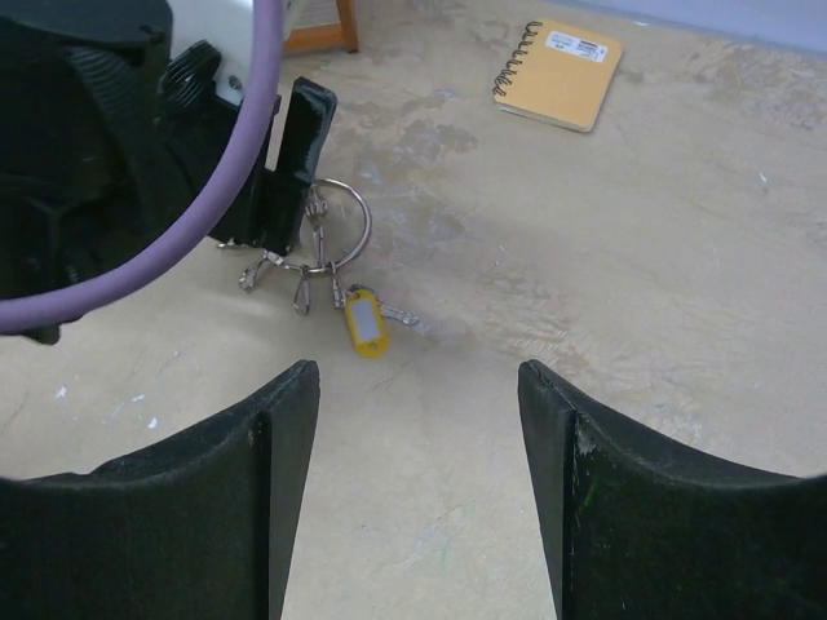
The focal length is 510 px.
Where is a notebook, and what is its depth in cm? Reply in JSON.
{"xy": [556, 78], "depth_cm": 41.5}
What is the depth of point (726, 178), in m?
0.379
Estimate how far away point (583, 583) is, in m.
0.092
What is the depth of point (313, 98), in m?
0.245
